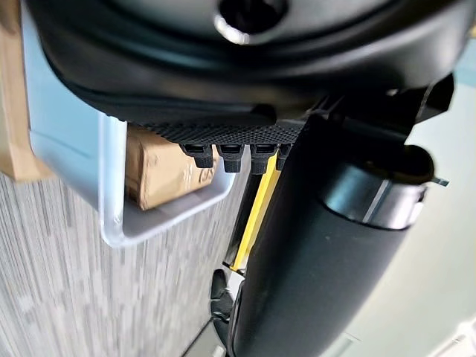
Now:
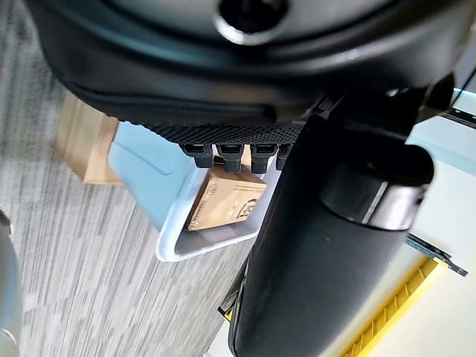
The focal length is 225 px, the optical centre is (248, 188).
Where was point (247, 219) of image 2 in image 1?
[212, 182]
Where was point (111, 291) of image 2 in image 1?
[107, 274]
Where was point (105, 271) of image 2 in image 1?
[93, 258]
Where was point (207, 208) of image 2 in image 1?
[155, 181]
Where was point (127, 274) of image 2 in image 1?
[117, 256]
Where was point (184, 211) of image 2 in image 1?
[118, 192]
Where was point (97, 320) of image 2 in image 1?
[102, 301]
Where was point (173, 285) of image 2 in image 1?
[170, 254]
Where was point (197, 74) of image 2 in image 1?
on the gripper
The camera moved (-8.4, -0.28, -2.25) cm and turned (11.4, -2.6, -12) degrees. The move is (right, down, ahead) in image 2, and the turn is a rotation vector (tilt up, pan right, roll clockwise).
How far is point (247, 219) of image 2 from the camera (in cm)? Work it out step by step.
Same point in image 1: (212, 182)
Lens distortion: small
Corrected for the turn = (212, 182) rotated by (-11.4, 2.6, 12) degrees = (219, 220)
Parallax in x = 219 − 247 = -28 px
Pixels from centre = 219 − 248 = -29 px
Depth = (focal length × move right − pixels from centre × move ahead) / parallax = (225 × (-8.4) − (-29) × (-2.25)) / (-28) = (-1890 − 65.25) / (-28) = -1955.25 / (-28) = 69.8 cm
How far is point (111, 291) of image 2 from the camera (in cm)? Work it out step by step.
Same point in image 1: (107, 274)
Lens distortion: small
Corrected for the turn = (107, 274) rotated by (-11.4, 2.6, 12) degrees = (89, 293)
Parallax in x = 89 − 111 = -22 px
Pixels from centre = 89 − 248 = -159 px
Depth = (focal length × move right − pixels from centre × move ahead) / parallax = (225 × (-8.4) − (-159) × (-2.25)) / (-22) = (-1890 − 357.75) / (-22) = -2247.75 / (-22) = 102.2 cm
